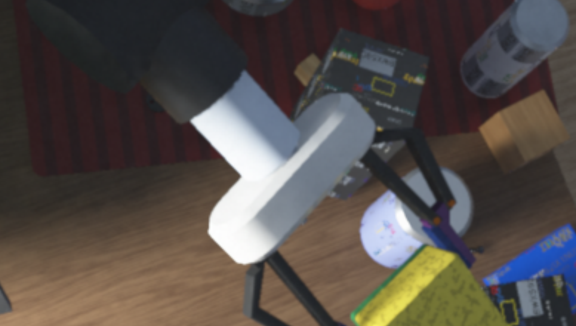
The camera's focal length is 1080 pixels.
Is the separation between the cube at (524,132) and the camera under 50 in? Return a boolean. Answer: true
Does the can at (516,43) appear deeper in the image than the surface at (211,128)? Return a boolean. Answer: true
Does the surface at (523,105) appear closer to the camera than the surface at (259,261) in this picture? Return a boolean. Answer: false
Estimate how far from the lens the surface at (382,257) is. Answer: about 37.2 in
How far would I have to move to get from the can at (516,43) to the surface at (545,5) in a straight line? Answer: about 1.6 in
